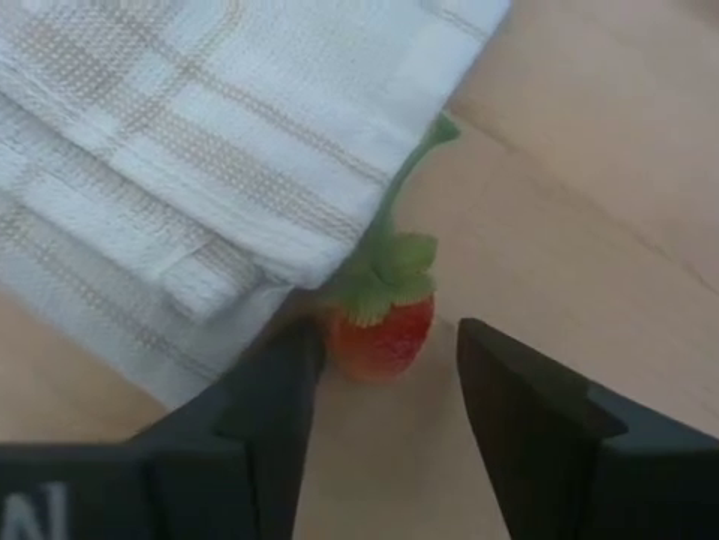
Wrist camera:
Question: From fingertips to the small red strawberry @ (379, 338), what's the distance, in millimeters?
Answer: About 12 mm from the small red strawberry @ (379, 338).

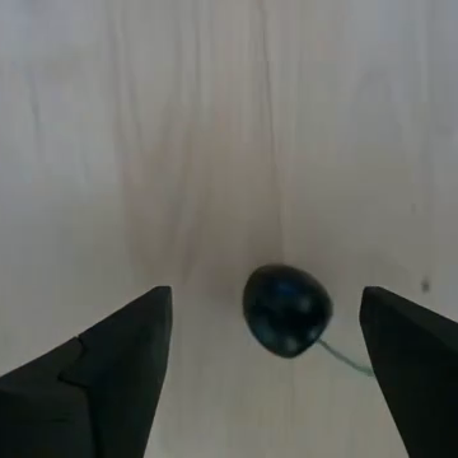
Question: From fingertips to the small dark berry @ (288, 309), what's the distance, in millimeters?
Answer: About 8 mm from the small dark berry @ (288, 309).

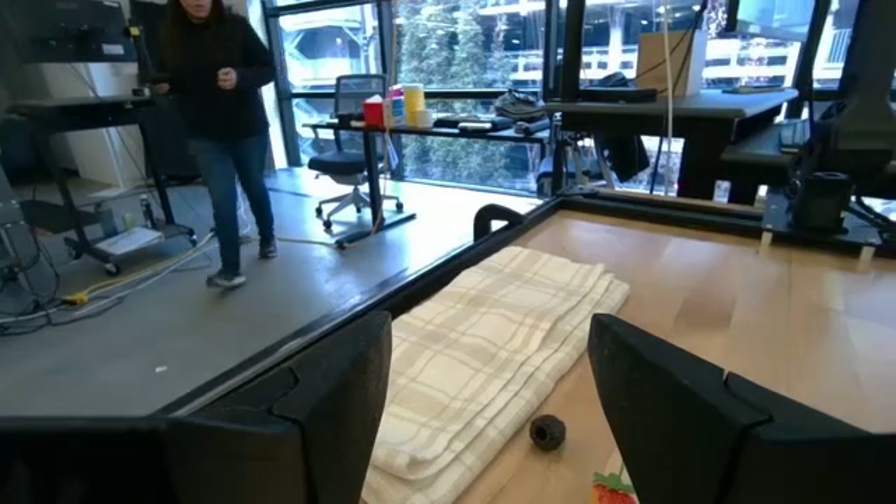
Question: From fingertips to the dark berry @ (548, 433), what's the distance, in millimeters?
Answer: About 215 mm from the dark berry @ (548, 433).

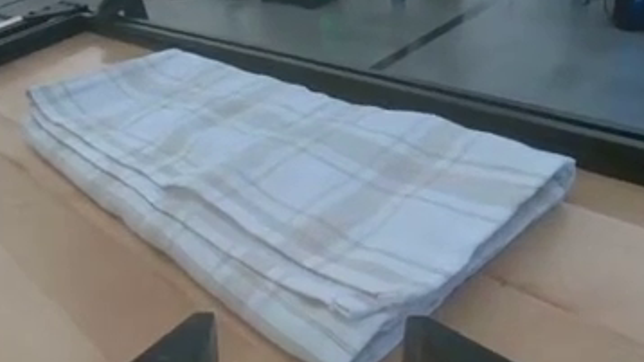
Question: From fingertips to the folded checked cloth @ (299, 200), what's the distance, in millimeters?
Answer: About 190 mm from the folded checked cloth @ (299, 200).

